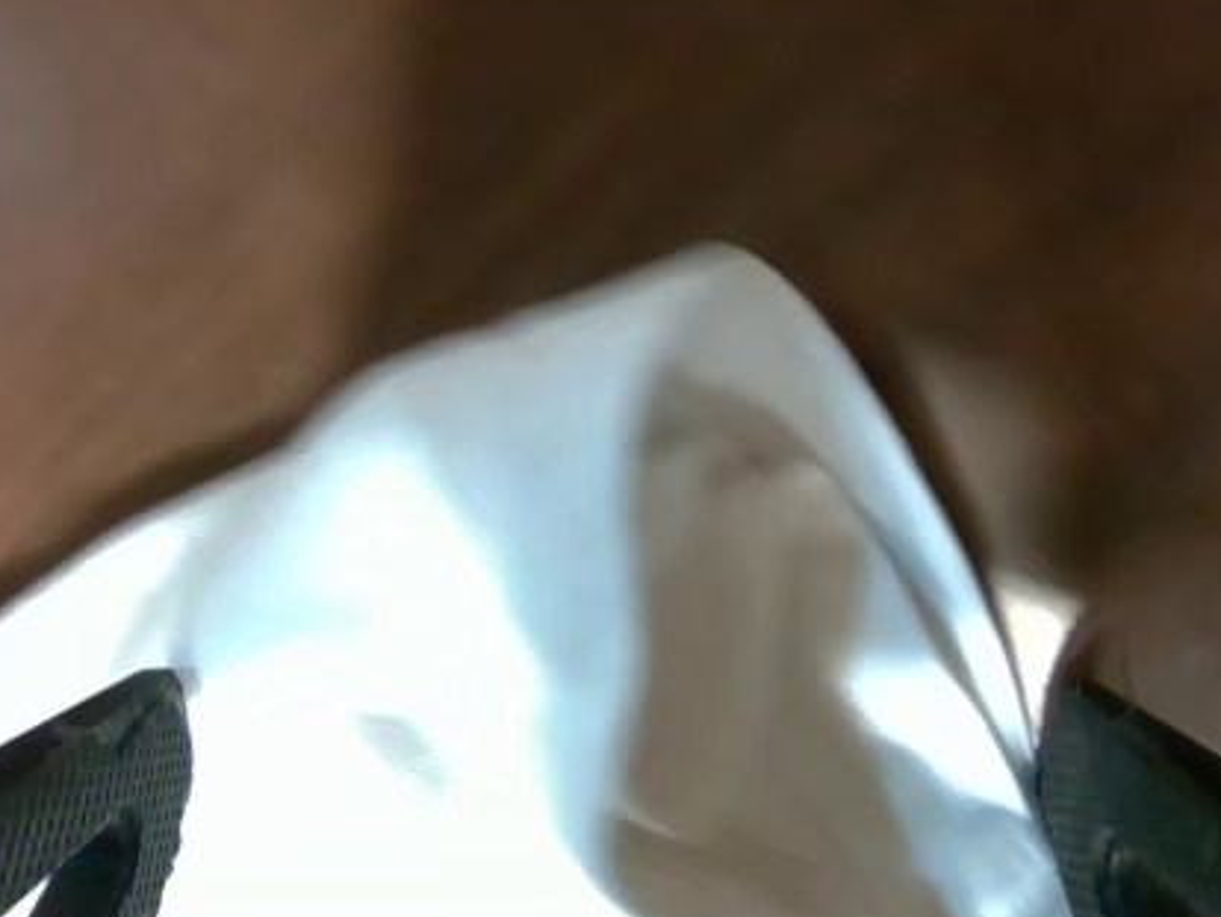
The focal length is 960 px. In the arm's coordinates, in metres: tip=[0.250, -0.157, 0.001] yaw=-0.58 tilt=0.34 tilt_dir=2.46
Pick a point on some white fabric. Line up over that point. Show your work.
White fabric: at (573, 623)
Going straight down, the gripper lands at: (654, 681)
Gap right in the image ~ -0.010 m
Gap up in the image ~ 0.004 m
Image right, in the arm's axes = (cos(yaw), sin(yaw)) = (cos(-0.58), sin(-0.58)) = (0.836, -0.548)
Image up, in the arm's axes = (-sin(yaw), cos(yaw)) = (0.548, 0.836)
Move = gap right * image right + gap up * image up = -0.010 * (0.836, -0.548) + 0.004 * (0.548, 0.836) = (-0.006, 0.009) m
Goal = tip + move = (0.250, -0.157) + (-0.006, 0.009) = (0.244, -0.148) m
Distance to move = sqrt((-0.006)**2 + 0.009**2) = 0.011 m
Lined up before moving (within 0.02 m)? 0.011 < 0.02, so yes
